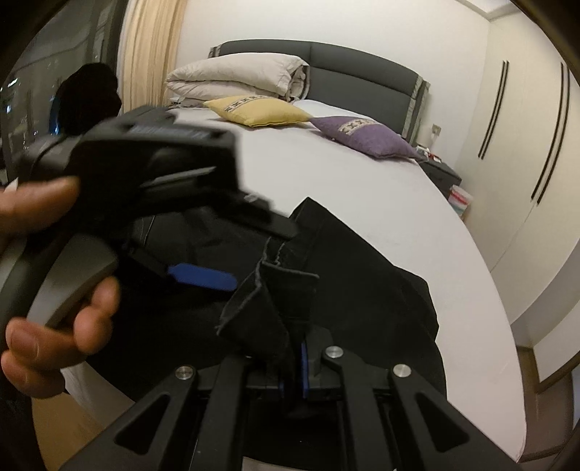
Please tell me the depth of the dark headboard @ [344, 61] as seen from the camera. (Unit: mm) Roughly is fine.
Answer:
around 1311 mm
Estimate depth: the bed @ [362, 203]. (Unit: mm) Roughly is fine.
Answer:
around 449 mm
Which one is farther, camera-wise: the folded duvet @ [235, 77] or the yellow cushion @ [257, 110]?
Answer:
the folded duvet
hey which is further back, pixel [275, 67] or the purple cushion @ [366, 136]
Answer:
pixel [275, 67]
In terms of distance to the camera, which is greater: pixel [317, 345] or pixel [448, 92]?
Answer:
pixel [448, 92]
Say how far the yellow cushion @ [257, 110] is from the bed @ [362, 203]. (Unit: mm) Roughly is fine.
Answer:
around 616 mm
